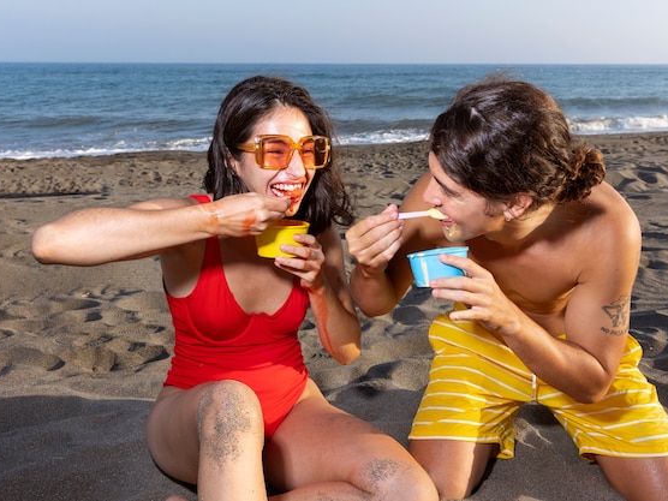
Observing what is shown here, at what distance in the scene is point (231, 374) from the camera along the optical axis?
9.06 ft

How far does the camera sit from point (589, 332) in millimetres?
2861

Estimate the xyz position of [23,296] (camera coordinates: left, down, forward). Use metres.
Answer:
(2.21, 0.32, 5.17)

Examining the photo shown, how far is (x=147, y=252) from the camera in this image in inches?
93.6

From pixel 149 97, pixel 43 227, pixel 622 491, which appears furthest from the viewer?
pixel 149 97

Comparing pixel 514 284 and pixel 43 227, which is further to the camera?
pixel 514 284

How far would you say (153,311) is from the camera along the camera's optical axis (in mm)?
4925

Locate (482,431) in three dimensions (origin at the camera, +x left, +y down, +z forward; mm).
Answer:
(-635, 777, 3094)

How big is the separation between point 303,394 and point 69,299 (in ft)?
9.10

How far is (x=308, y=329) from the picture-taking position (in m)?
4.67

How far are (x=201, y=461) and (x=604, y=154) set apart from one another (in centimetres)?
1135

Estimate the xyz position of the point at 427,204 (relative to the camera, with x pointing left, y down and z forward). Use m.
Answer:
(-0.38, -0.19, 2.97)

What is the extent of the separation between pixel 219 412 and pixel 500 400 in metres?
1.42

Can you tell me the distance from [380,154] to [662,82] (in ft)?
112

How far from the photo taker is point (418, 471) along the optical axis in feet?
8.17

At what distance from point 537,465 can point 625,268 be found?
0.93m

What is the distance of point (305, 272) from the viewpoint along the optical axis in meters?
2.64

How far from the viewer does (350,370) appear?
13.1ft

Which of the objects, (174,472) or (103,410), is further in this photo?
(103,410)

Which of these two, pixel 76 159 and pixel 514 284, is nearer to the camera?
pixel 514 284

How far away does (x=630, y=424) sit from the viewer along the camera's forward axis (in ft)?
9.78

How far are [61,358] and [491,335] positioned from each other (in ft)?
7.97

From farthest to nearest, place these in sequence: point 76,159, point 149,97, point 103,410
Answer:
1. point 149,97
2. point 76,159
3. point 103,410
